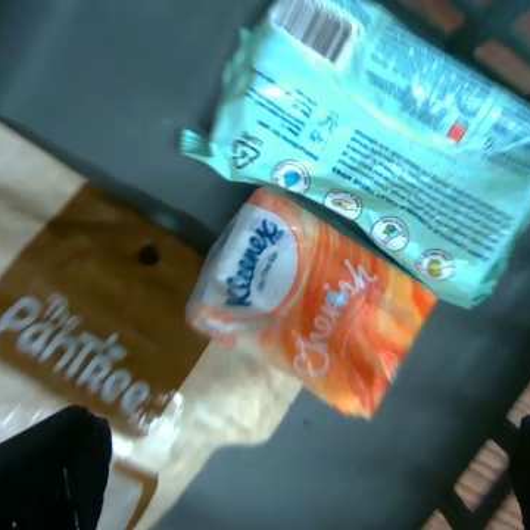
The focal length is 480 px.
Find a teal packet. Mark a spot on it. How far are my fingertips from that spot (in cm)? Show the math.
Where the fingertips would meet: at (300, 435), depth ≈ 9.5 cm
Teal packet: at (364, 124), depth ≈ 14.1 cm
Forward = object depth − fingertip depth = 14.1 − 9.5 = 4.6 cm
Right of the fingertips ≈ 1.8 cm
Down from the fingertips ≈ -7.6 cm
Straight-line distance = √(forward² + right² + down²) = √(4.6² + 1.8² + (-7.6)²) = 9.1 cm
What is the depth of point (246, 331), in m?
0.146
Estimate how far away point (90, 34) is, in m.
0.163
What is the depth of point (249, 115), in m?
0.143
